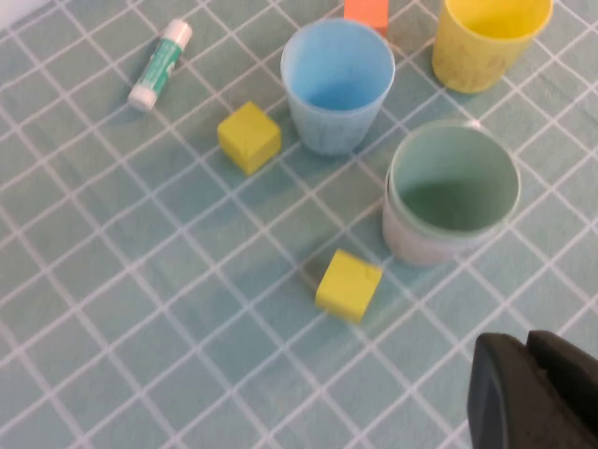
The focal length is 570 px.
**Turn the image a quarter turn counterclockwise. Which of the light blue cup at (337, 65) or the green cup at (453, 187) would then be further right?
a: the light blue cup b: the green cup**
b

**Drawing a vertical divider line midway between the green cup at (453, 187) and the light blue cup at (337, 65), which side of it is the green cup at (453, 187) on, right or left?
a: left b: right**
b

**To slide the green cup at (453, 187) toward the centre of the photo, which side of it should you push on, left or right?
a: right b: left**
a

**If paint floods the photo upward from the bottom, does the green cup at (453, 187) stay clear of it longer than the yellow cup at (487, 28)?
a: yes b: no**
b

